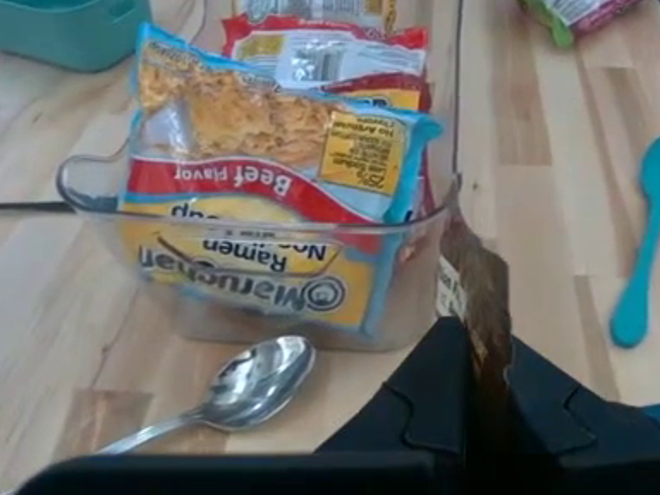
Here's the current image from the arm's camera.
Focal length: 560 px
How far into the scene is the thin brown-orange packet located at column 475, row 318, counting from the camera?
9.2 cm
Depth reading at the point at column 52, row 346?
32.3 cm
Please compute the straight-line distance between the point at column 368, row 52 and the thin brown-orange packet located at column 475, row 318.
28.5 cm
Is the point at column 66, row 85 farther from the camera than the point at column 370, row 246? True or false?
true
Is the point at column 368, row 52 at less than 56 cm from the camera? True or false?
true
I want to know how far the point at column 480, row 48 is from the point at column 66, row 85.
35.8 cm
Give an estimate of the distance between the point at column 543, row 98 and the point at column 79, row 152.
35.8 cm
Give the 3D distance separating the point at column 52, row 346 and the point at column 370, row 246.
18.4 cm
